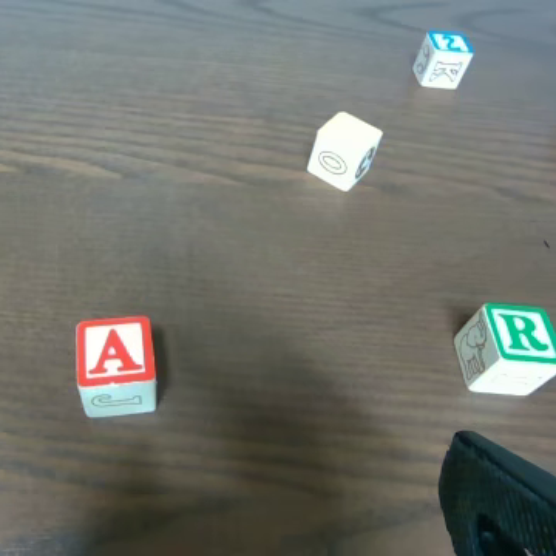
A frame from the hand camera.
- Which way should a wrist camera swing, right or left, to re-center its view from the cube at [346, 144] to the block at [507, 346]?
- Right.
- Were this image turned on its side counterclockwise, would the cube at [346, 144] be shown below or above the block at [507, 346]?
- Below.
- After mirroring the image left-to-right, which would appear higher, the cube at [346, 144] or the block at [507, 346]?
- The cube.
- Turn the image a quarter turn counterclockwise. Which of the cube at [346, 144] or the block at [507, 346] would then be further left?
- The cube.
